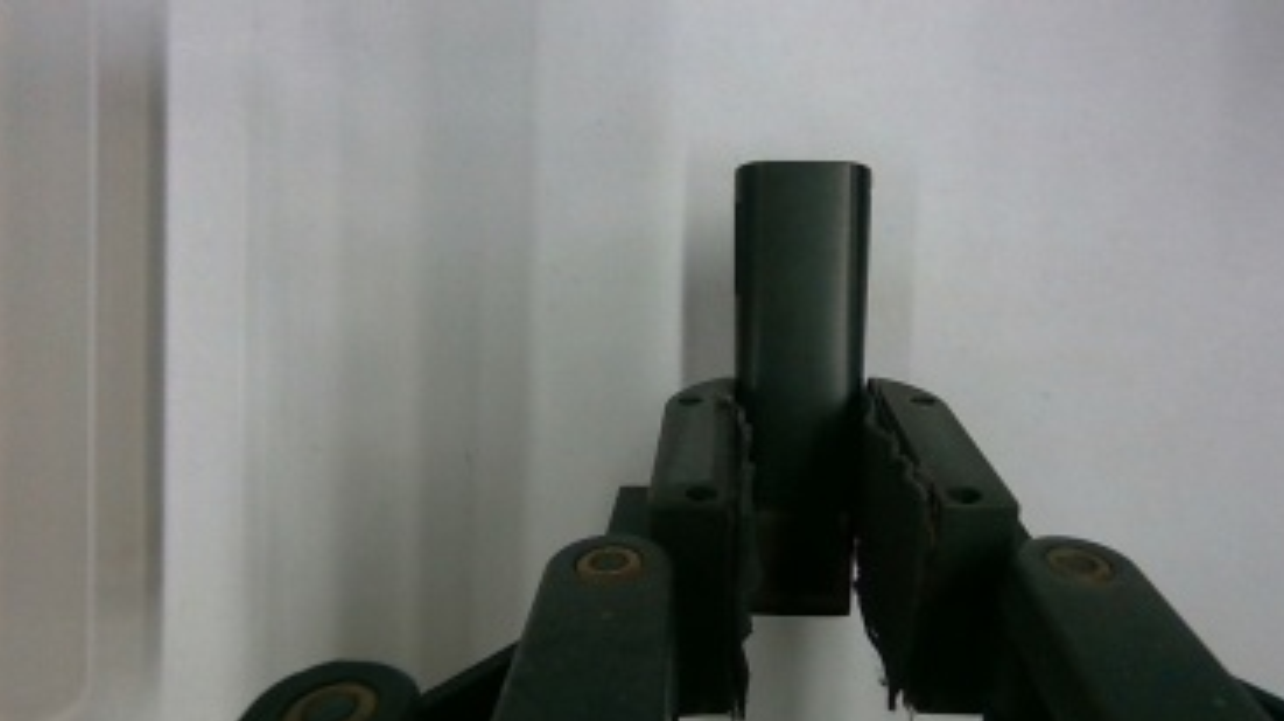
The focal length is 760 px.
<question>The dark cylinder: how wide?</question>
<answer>0.015 m.</answer>
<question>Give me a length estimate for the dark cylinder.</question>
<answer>0.054 m.</answer>
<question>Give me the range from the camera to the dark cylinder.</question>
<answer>0.088 m.</answer>
